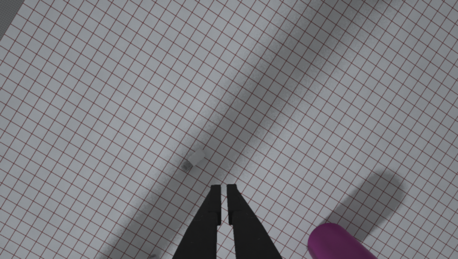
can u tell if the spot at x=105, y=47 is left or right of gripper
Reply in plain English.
For alignment with the spot at x=105, y=47, the direction of travel is left.
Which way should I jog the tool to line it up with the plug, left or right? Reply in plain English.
Relative to the gripper, the plug is on the left.
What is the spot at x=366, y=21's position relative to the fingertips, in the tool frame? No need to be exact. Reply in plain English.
Relative to the gripper's fingertips, the spot at x=366, y=21 is positioned 210mm right, 184mm up and 161mm forward.
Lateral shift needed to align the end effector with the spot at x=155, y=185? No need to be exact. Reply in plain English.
Measured sideways from the fingers, the position of the spot at x=155, y=185 is 97mm left.
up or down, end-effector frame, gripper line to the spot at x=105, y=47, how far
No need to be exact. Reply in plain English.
In the wrist camera image, the vertical offset of the spot at x=105, y=47 from the gripper's pointing line is 143mm up.
